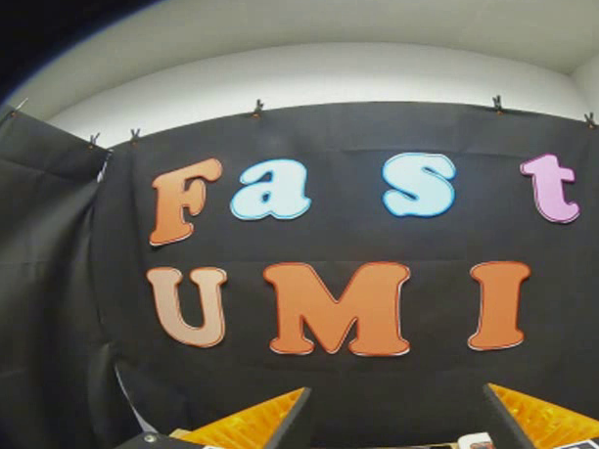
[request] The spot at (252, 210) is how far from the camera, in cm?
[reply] 97.1 cm
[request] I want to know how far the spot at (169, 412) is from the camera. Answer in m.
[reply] 0.924 m
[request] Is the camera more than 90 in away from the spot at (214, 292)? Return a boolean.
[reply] false
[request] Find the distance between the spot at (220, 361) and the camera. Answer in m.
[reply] 0.908 m
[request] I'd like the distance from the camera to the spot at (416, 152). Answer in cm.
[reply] 89.2 cm
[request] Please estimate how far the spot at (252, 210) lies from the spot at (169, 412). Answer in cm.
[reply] 87.4 cm
